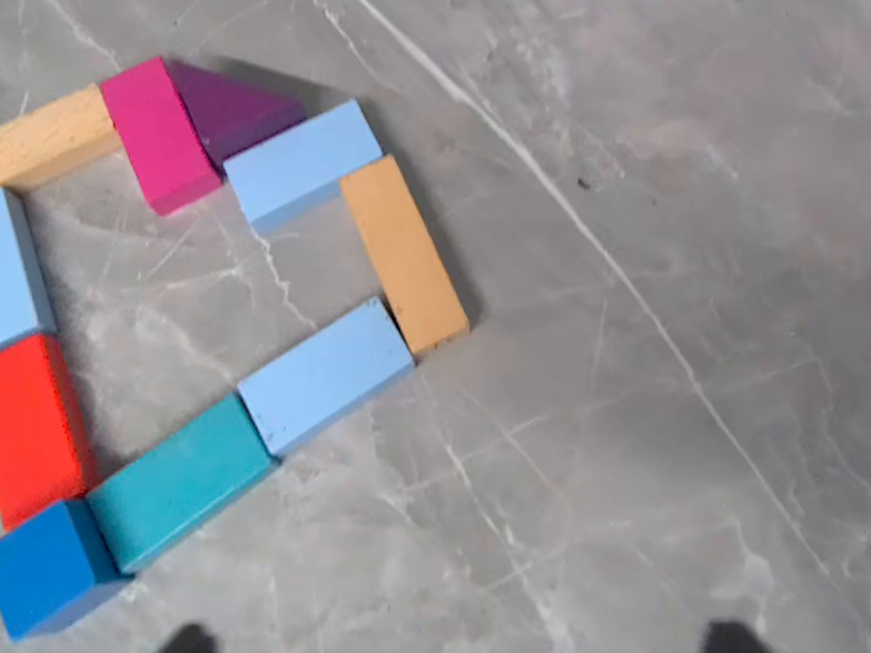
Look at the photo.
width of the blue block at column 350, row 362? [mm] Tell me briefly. To fit around the blue block at column 350, row 362, the fingers should spread 30 millimetres.
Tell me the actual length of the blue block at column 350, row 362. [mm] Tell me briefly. Physically, the blue block at column 350, row 362 is about 62 millimetres in length.
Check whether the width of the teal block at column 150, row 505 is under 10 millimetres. No
